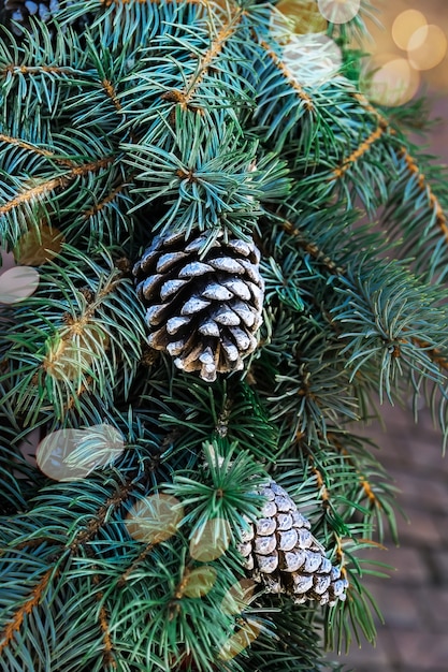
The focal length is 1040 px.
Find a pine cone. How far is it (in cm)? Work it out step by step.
Position in the image: (202, 301)
Edge pixels: (177, 233), (226, 371)
Size in pixels = √((226 - 177)² + (371 - 233)²) = 146 px
Physical size ≈ 7.0 cm
Depth = focal length × physical size / size in pixels = 1040 × 7.0 / 146 = 49.9 cm
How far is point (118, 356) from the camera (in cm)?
53.0
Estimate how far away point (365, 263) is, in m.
0.563
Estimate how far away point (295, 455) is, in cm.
56.3
